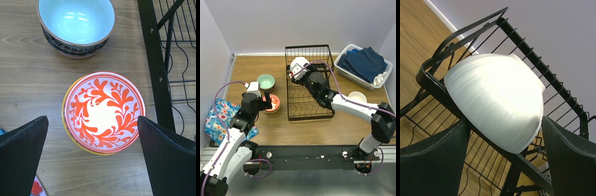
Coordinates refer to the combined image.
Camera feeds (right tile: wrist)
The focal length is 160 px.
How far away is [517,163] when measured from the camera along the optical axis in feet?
0.568

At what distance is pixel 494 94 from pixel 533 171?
0.340 feet

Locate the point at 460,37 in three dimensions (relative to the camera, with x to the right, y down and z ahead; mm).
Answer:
(-129, -212, 569)

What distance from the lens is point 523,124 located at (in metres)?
0.132

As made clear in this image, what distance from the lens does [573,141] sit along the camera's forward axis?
0.082 metres

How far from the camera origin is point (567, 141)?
83mm

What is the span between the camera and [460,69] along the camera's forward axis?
0.439ft

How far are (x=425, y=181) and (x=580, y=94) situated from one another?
535mm

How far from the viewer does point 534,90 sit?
6.06 inches

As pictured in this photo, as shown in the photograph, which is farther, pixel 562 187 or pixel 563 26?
pixel 563 26

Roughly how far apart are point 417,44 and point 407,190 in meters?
0.469

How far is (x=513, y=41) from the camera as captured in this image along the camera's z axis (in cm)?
30.4

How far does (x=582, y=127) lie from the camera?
314 millimetres

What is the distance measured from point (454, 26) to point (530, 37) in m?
0.274

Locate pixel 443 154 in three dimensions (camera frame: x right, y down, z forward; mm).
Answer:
(-30, 31, 90)

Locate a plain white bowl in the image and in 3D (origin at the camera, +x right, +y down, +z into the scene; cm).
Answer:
(496, 96), at (-0.1, -0.1, 12.9)

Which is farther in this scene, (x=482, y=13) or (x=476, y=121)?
(x=482, y=13)

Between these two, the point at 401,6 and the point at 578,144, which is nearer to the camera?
the point at 578,144
